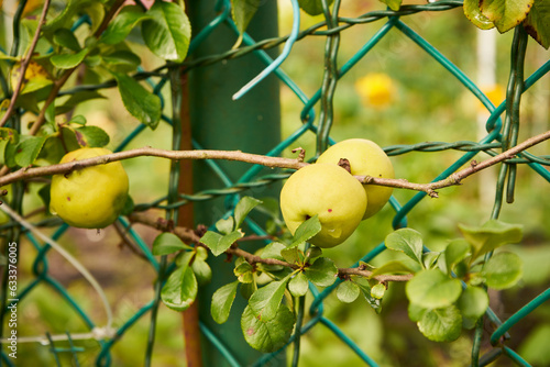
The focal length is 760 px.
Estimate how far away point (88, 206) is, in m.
0.567
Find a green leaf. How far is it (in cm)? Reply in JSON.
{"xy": [491, 235], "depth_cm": 44.3}
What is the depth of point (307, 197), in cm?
48.9
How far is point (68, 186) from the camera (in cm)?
56.9
